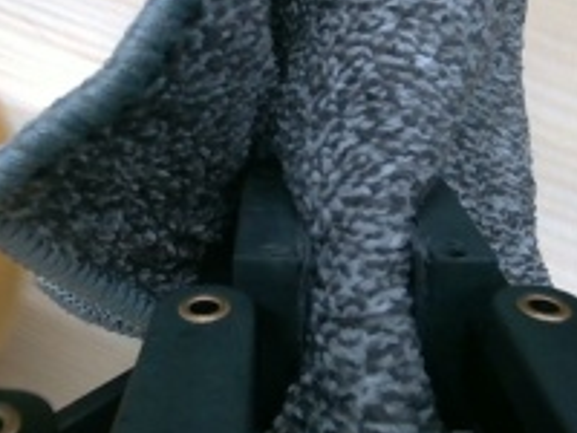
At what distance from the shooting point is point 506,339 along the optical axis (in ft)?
0.224

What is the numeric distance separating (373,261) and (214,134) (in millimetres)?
29

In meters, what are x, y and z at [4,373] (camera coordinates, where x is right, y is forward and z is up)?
(-0.093, 0.208, -0.051)

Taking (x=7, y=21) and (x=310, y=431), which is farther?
(x=7, y=21)

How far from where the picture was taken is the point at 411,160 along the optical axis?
0.084 metres

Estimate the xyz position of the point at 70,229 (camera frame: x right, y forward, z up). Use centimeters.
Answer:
(-3.1, 9.0, -0.2)

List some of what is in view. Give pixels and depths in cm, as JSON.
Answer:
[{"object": "grey cloth", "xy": [364, 82], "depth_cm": 8.5}]

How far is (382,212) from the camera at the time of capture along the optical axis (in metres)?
0.083

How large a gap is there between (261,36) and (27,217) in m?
0.042

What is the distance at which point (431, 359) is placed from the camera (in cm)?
7.9

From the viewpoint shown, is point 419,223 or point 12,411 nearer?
point 12,411

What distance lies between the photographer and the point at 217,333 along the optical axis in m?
0.068

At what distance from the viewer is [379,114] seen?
8.4 cm

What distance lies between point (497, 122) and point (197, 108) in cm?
6.1

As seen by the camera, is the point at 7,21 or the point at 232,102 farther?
the point at 7,21

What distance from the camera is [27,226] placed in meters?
0.087

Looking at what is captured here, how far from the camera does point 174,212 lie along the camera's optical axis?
3.70 inches
